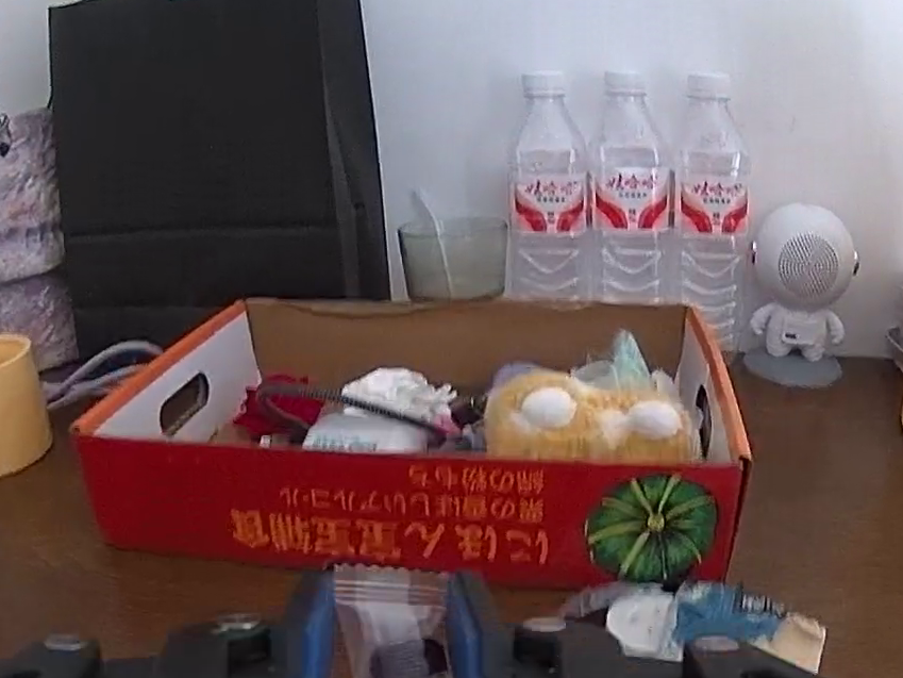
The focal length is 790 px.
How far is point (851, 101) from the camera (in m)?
0.515
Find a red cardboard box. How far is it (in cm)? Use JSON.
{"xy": [410, 519], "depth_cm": 35.4}
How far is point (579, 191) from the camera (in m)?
0.557
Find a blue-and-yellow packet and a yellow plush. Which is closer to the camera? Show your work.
Blue-and-yellow packet: pixel (729, 615), depth ≈ 28.2 cm
Yellow plush: pixel (585, 424), depth ≈ 35.7 cm
Comparison: 28.2 < 35.7
Answer: blue-and-yellow packet
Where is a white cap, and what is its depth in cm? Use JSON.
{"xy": [638, 621], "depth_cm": 31.3}
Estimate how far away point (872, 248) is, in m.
0.554
